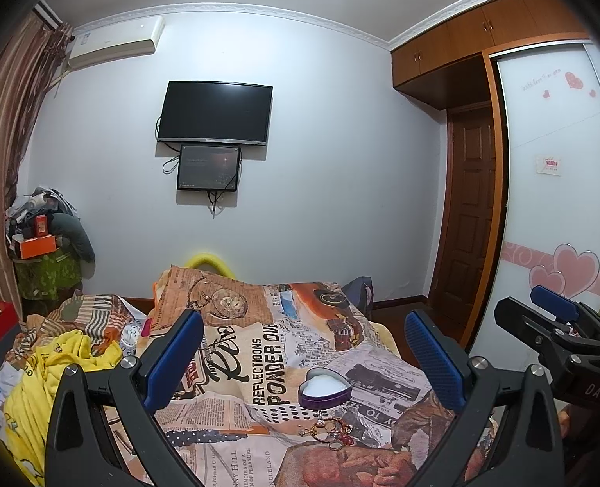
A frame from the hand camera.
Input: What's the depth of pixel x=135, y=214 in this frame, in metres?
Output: 1.33 metres
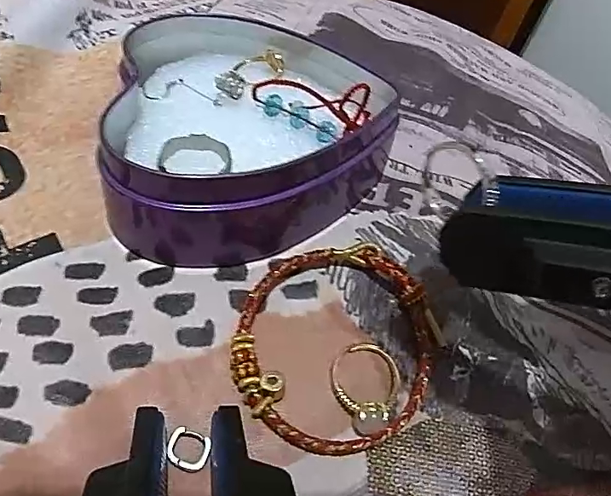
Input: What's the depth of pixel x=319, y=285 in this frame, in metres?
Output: 0.16 metres
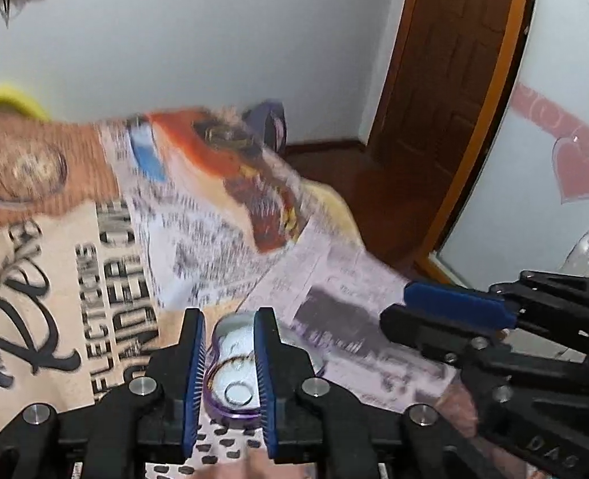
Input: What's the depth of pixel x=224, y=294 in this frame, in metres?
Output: 0.36 metres
